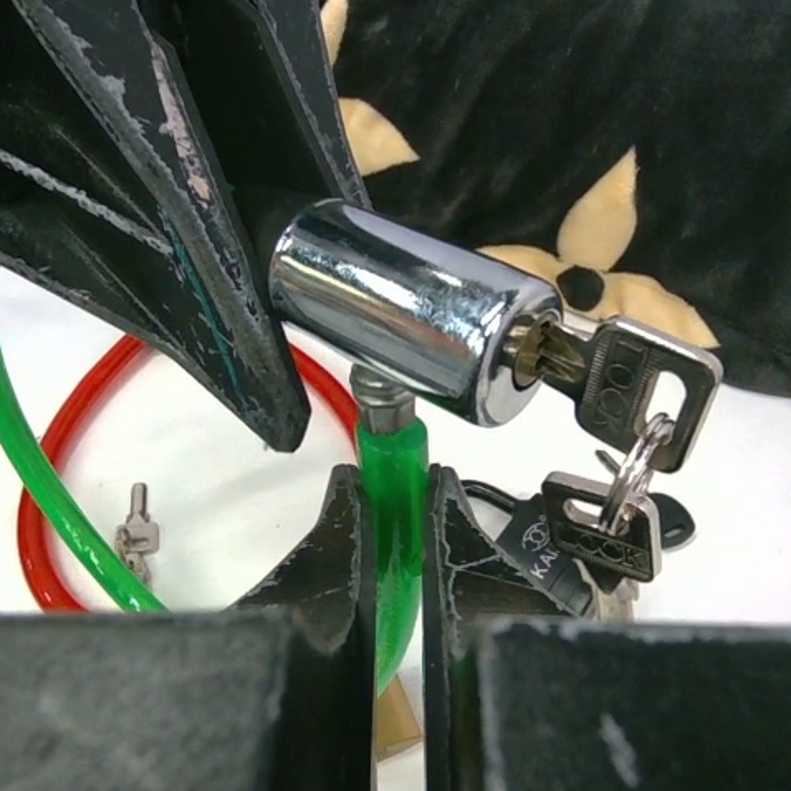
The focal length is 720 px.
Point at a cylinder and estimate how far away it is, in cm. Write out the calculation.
Position in the image: (422, 306)
Edge pixels: (380, 371), (438, 241)
Span in the image = sqrt((438 - 380)^2 + (371 - 241)^2) = 142 px
Real span: about 2.0 cm
Distance = focal length * real span / span in the image = 720 * 2.0 / 142 = 10.1 cm
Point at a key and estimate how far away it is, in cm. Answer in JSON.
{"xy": [603, 368], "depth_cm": 9.0}
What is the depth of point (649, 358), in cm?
8.6
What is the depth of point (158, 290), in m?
0.123
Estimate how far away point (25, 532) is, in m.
0.321
